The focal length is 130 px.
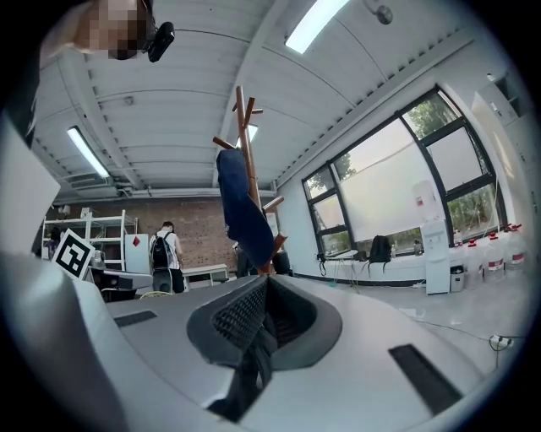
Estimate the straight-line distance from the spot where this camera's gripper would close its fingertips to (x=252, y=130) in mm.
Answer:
1829

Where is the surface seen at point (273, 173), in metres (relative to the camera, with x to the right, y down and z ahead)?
(0.069, -1.081, 3.321)

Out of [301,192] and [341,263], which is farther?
[301,192]

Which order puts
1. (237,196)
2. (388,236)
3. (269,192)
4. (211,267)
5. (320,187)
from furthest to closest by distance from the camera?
(269,192) → (320,187) → (211,267) → (388,236) → (237,196)

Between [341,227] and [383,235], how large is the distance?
2.820 ft

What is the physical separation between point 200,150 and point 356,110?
2778mm

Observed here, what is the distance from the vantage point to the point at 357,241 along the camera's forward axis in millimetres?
2129

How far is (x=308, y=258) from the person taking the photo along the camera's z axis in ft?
9.67

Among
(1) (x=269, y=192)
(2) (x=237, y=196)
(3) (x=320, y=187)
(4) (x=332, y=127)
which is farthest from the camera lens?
(1) (x=269, y=192)

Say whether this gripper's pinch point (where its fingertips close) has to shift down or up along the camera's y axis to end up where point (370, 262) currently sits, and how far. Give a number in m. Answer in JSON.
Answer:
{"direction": "down", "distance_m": 0.746}

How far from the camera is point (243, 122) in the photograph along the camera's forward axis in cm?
36.2

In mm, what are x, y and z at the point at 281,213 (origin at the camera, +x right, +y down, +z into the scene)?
(332, -22, 3822)

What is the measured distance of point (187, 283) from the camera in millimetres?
2126

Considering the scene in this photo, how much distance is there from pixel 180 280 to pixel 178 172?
2.20m

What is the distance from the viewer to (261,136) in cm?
202.1

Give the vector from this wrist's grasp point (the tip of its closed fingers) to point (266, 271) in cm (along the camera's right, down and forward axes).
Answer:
(-0.2, 6.7, 14.6)

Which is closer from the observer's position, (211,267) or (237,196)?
(237,196)

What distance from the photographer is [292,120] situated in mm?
1778

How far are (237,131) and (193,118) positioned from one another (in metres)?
0.70

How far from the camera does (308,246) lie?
298.1cm

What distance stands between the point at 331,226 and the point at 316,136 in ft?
6.31

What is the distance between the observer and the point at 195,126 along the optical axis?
59.76 inches

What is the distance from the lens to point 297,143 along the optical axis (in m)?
2.36

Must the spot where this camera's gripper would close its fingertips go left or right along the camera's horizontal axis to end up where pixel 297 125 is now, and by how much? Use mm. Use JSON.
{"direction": "right", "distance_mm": 451}

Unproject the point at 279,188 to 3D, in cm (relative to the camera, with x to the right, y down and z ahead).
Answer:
(26.4, -78.6, 392.2)

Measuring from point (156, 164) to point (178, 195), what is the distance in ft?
2.79

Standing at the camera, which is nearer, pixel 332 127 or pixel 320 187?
pixel 332 127
